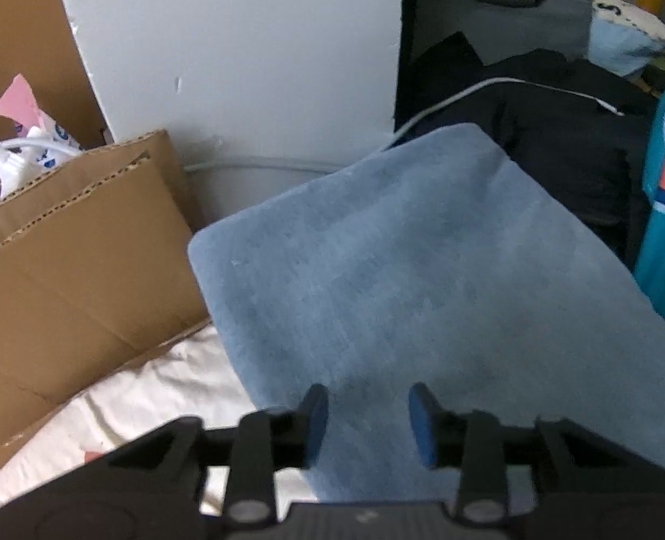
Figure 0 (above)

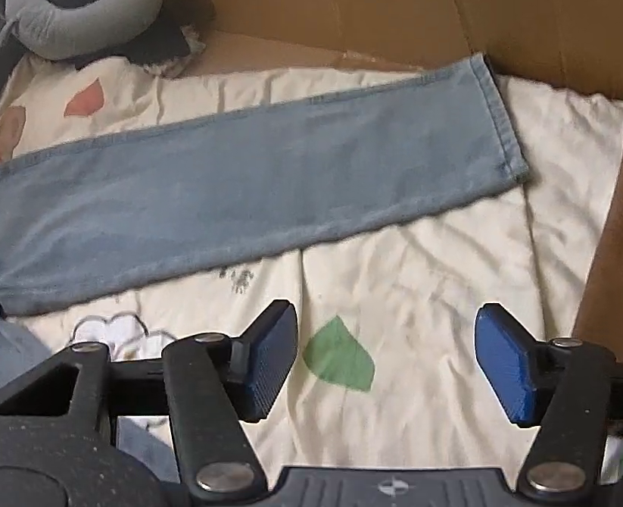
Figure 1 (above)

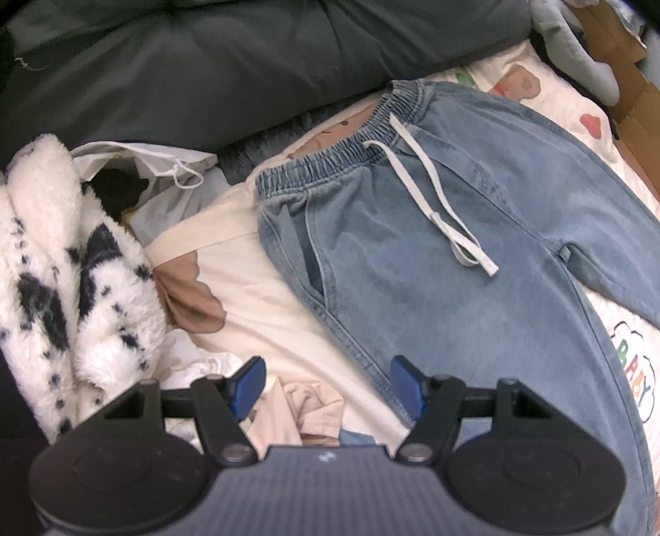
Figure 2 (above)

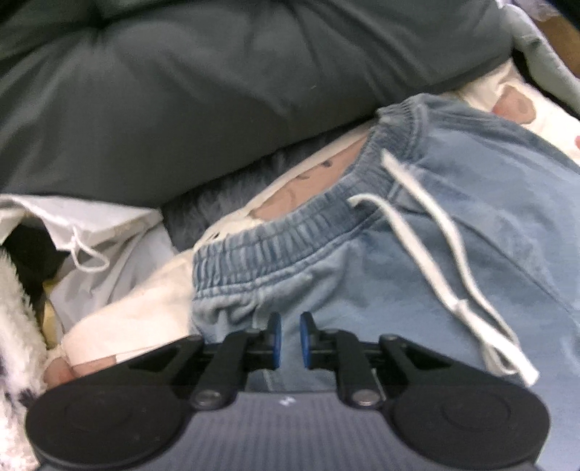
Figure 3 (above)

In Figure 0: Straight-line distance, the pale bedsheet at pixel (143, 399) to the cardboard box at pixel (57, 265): 151 millimetres.
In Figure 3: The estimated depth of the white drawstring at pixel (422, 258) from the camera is 184 millimetres.
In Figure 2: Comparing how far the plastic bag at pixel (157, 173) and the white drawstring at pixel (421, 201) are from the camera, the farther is the white drawstring.
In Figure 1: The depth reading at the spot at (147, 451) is 468 millimetres.
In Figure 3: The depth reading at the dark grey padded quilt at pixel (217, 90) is 193 millimetres.
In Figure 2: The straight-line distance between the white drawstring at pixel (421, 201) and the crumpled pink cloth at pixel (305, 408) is 247 millimetres.
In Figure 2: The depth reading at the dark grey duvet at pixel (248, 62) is 263 millimetres.
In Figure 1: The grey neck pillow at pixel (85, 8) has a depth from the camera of 805 millimetres.
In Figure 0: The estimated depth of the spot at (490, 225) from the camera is 231 millimetres.
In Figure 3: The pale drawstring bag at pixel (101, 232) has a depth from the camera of 168 millimetres.
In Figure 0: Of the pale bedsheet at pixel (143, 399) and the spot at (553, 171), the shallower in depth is the pale bedsheet at pixel (143, 399).
